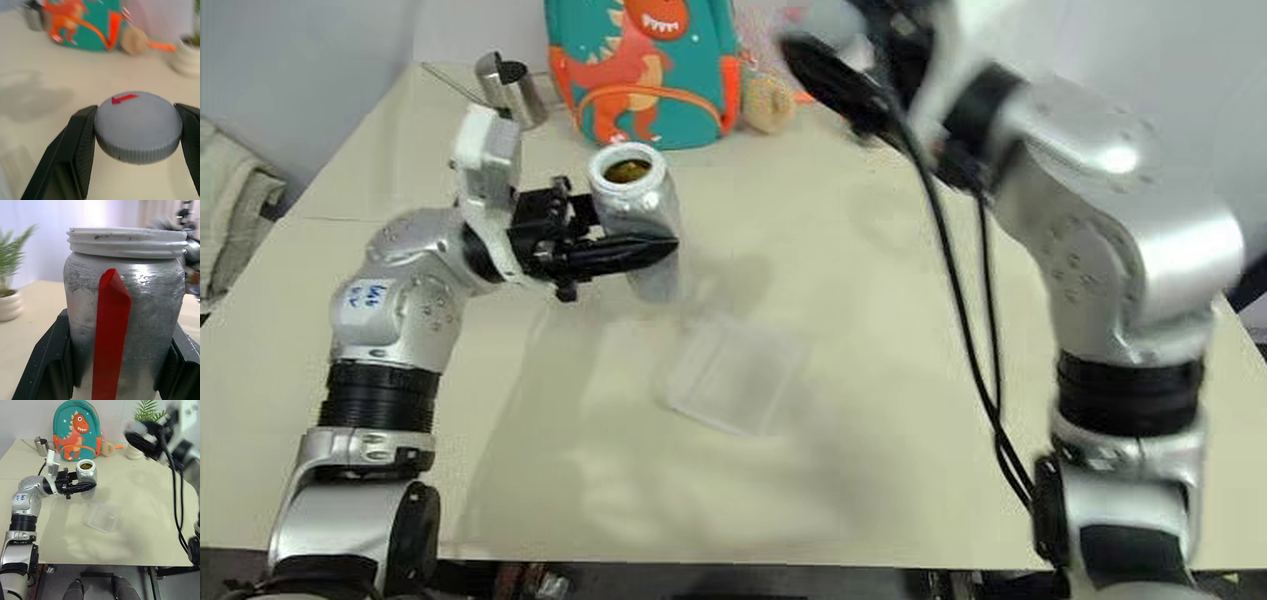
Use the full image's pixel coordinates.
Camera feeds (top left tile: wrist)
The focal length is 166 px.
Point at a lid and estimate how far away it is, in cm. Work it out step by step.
Position in the image: (137, 126)
Opposite edges: (93, 122), (181, 132)
Size in the image = √((181 - 93)² + (132 - 122)²) = 89 px
Real size ≈ 4.6 cm
Depth = focal length · real size / size in the image = 166 · 4.6 / 89 = 8.6 cm
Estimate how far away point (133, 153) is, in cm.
7.3
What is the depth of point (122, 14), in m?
0.412
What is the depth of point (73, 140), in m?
0.065
